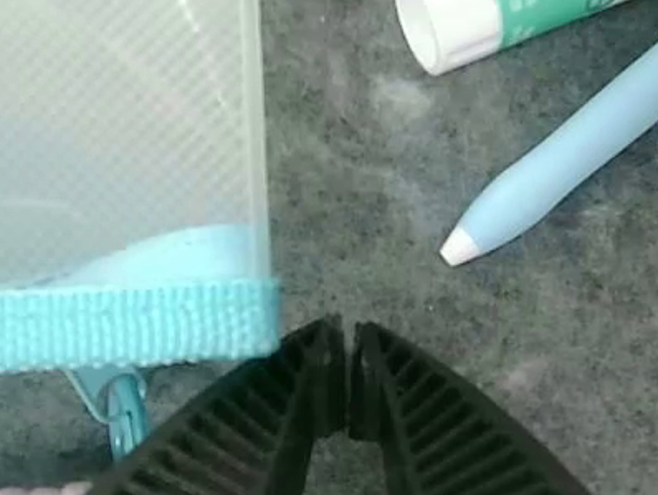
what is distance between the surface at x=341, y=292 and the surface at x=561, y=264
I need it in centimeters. about 4.3 cm
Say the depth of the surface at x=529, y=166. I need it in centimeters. about 13.7 cm
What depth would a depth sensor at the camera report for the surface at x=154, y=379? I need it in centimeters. about 14.1 cm
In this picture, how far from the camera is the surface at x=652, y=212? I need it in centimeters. about 14.3 cm
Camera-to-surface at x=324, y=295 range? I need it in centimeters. about 14.0 cm
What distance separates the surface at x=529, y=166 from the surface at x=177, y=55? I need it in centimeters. about 6.7 cm
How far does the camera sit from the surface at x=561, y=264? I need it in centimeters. about 14.2 cm
